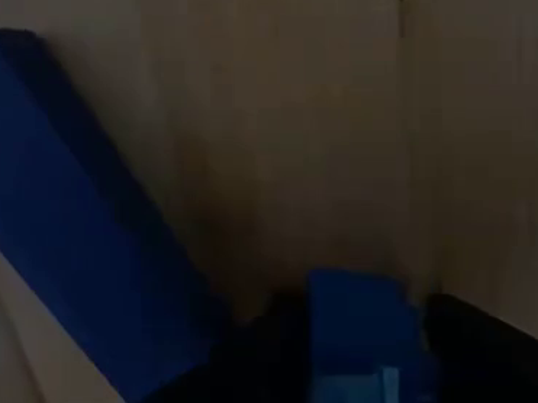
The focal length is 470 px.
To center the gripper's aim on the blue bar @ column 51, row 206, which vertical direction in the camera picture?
Up.
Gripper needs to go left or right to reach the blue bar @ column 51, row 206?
Left.
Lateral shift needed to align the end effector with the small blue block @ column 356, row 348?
Left by 5 mm.
